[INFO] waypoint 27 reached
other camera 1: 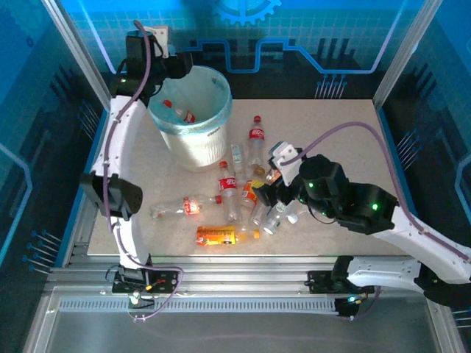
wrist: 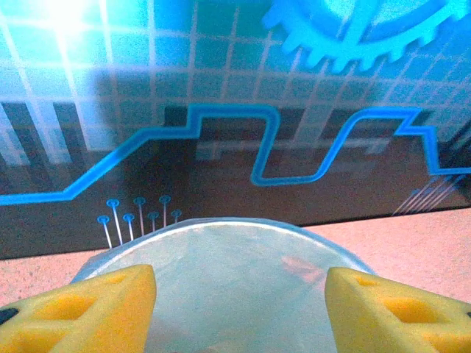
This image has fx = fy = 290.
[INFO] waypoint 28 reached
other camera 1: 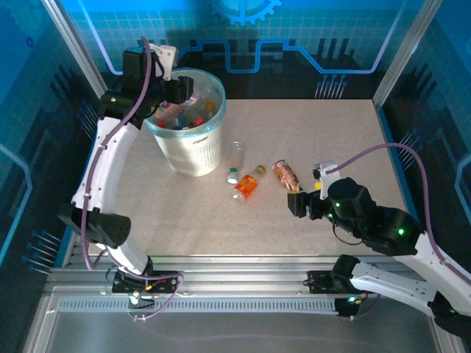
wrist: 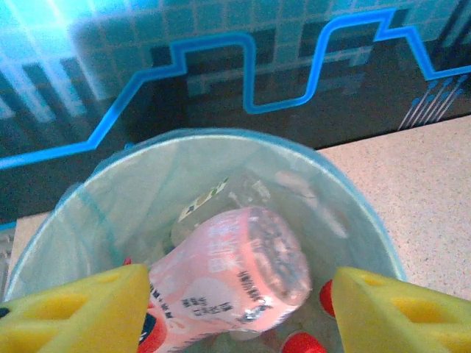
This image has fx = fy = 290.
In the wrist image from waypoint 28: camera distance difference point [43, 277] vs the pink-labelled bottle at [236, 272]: 2.4 inches
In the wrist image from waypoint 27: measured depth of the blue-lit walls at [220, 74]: 11.8 inches
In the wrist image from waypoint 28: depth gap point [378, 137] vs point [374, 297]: 23.6 inches
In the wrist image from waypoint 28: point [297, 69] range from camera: 18.1 inches
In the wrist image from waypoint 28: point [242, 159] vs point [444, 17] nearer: point [242, 159]
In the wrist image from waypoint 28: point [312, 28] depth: 16.1 inches
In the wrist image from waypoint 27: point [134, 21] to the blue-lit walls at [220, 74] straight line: 3.7 inches
